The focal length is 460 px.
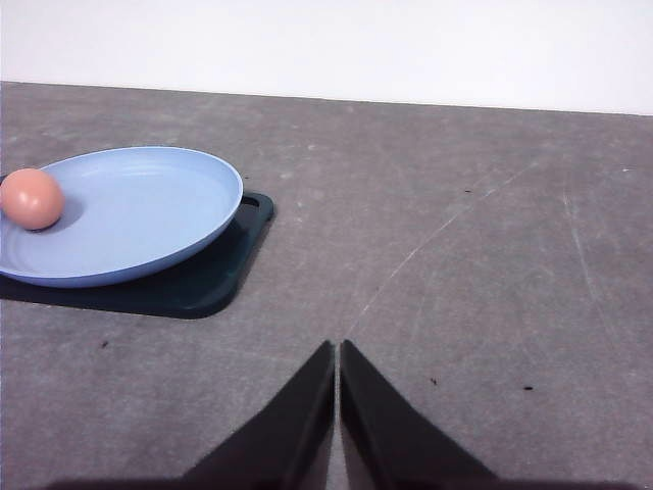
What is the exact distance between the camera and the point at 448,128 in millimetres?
619

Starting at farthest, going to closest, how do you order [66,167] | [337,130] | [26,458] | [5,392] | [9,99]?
[9,99] → [337,130] → [66,167] → [5,392] → [26,458]

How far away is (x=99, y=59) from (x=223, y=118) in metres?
0.254

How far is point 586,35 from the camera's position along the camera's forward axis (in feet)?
2.080

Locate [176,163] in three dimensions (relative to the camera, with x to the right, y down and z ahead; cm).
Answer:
(-15.1, -7.6, 43.8)

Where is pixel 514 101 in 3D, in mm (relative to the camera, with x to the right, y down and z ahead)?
(268, -213, 693)

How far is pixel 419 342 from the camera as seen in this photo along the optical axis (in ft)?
0.955

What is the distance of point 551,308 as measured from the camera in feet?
1.055

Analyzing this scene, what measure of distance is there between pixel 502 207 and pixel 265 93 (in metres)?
0.430

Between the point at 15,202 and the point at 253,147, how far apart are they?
0.839ft

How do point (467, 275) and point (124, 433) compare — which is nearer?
point (124, 433)

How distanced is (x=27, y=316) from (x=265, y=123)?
393mm

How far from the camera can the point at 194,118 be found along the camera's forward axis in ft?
2.019

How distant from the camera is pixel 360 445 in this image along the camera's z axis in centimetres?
8.1

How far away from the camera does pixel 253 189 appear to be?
455 mm

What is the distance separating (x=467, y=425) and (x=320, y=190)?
273mm

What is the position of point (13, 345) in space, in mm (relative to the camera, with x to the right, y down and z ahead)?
(-192, 61, 277)

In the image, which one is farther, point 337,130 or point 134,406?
point 337,130

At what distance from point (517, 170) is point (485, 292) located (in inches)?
9.09

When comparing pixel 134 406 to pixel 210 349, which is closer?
pixel 134 406

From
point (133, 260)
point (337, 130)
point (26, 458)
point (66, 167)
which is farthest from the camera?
point (337, 130)

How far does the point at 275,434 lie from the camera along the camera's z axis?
7.7 cm

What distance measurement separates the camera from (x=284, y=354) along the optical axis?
10.97 inches
